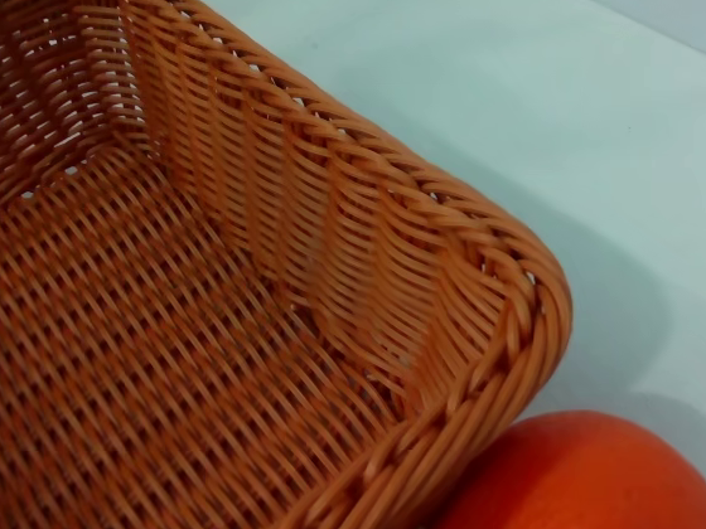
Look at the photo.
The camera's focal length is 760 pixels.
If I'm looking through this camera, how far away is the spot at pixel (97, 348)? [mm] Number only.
305
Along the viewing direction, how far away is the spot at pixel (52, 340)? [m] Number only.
0.309
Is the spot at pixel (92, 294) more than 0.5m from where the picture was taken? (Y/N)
N
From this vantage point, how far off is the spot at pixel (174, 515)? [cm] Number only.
26.4
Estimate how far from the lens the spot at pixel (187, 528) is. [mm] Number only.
264
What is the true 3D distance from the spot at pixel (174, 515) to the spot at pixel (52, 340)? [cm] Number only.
9.2
